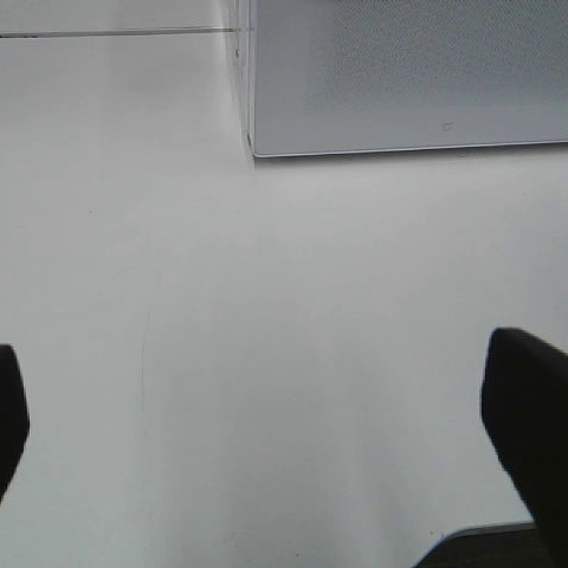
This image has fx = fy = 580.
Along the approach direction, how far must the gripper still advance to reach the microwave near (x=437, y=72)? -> Approximately 41.3 centimetres
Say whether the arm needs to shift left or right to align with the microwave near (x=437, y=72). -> Right
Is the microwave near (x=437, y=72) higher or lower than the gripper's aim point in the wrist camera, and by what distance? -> Up: 4.3 centimetres
